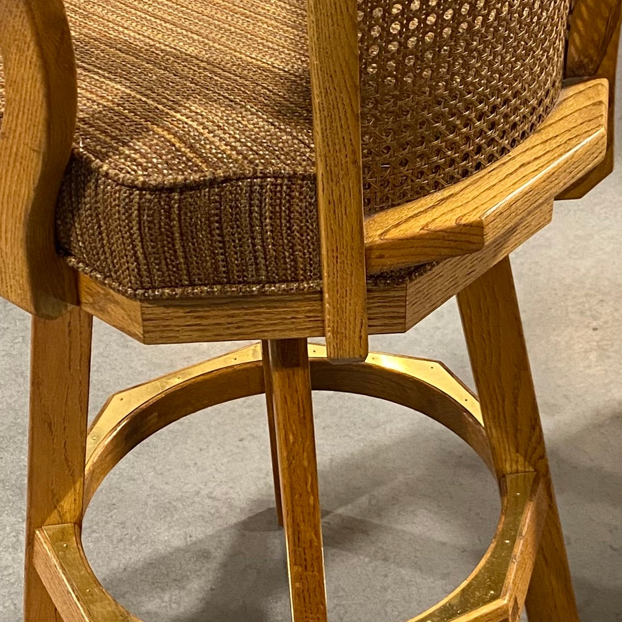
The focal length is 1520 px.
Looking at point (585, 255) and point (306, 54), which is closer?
point (306, 54)

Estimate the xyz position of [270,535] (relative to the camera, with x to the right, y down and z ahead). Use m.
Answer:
(-0.05, 0.26, 1.78)

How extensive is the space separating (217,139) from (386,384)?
0.63 m

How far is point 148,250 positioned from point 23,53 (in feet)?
0.51

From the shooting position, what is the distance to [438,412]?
1589 millimetres

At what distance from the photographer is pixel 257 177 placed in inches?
39.3

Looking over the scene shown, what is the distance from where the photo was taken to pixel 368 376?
1600 millimetres

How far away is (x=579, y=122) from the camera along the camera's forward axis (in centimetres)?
117

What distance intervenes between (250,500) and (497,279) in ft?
1.92

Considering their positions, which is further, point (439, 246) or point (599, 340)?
point (599, 340)

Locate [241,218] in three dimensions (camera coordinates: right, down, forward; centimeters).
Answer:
(-5, -6, 101)

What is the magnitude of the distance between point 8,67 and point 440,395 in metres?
0.73

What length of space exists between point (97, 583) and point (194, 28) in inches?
19.9

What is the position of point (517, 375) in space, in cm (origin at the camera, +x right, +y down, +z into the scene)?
(19, 6, 139)

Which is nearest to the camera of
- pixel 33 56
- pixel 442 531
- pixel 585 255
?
pixel 33 56

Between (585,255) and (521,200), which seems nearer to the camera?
(521,200)

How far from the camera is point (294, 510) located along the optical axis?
1210 mm

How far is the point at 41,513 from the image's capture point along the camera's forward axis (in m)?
1.40

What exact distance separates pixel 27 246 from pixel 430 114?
0.97 ft

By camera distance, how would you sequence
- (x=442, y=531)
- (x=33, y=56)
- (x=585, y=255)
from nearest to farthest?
(x=33, y=56) → (x=442, y=531) → (x=585, y=255)

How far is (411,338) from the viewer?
212cm

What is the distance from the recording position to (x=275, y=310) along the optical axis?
106 centimetres

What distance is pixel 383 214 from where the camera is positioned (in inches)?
41.5
